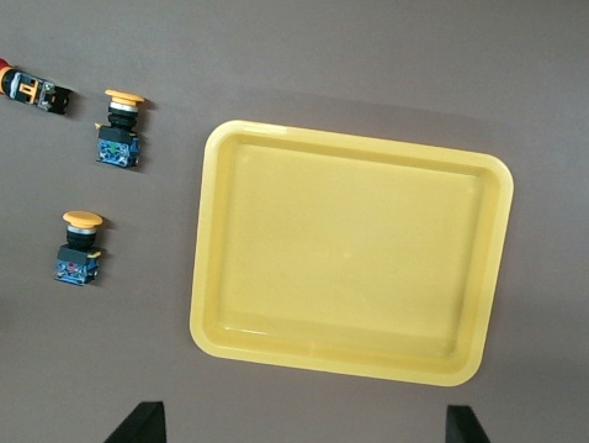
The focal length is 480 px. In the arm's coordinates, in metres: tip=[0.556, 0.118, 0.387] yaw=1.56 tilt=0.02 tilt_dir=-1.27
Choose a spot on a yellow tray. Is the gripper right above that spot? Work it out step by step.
Yellow tray: at (349, 249)
Where the gripper would land: (336, 253)
Error right in the picture ≈ 0.014 m
Error up in the picture ≈ 0.004 m
Picture right, in the arm's axes = (cos(yaw), sin(yaw)) = (cos(1.56), sin(1.56)) = (0.011, 1.000)
Picture up, in the arm's axes = (-sin(yaw), cos(yaw)) = (-1.000, 0.011)
Move = error right × picture right + error up × picture up = 0.014 × (0.011, 1.000) + 0.004 × (-1.000, 0.011) = (-0.004, 0.014) m
Target = tip + move = (0.556, 0.118) + (-0.004, 0.014) = (0.552, 0.132) m
Distance to move = √((-0.004)² + 0.014²) = 0.015 m
Lined up (within 0.02 m)? 0.015 < 0.02, so yes
